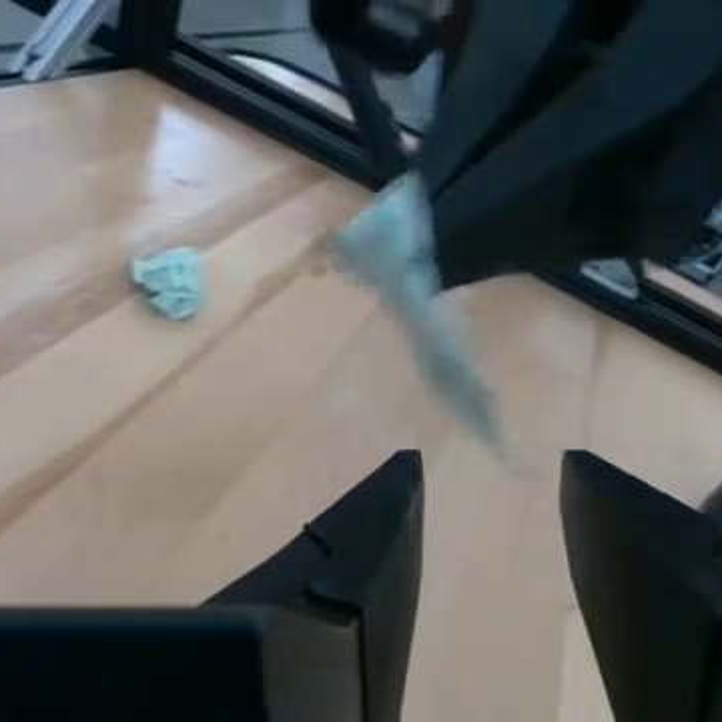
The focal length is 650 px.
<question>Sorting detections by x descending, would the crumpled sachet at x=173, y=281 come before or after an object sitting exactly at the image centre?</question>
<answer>after</answer>
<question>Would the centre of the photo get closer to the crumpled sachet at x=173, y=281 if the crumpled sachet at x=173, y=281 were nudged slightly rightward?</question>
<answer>yes</answer>
